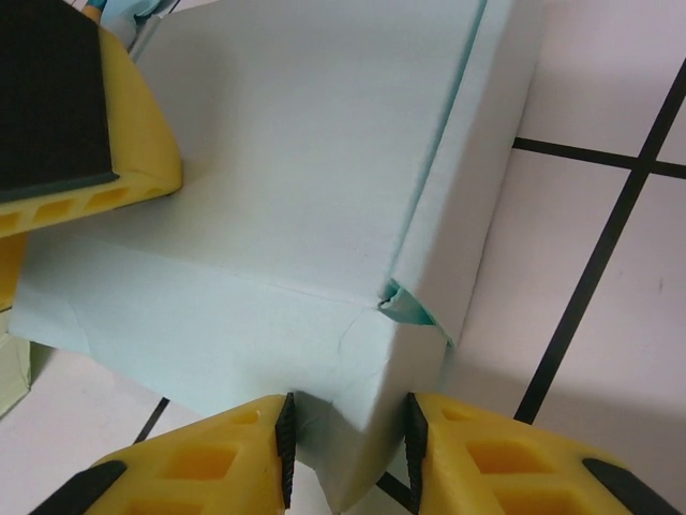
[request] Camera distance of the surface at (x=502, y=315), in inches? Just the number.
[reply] 4.2
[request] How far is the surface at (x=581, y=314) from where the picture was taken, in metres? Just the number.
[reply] 0.099
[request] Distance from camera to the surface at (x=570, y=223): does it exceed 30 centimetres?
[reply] No.
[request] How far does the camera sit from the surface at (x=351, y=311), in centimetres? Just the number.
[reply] 8.8
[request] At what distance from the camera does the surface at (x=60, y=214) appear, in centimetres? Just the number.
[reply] 9.3
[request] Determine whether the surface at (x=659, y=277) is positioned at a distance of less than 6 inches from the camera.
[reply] Yes.
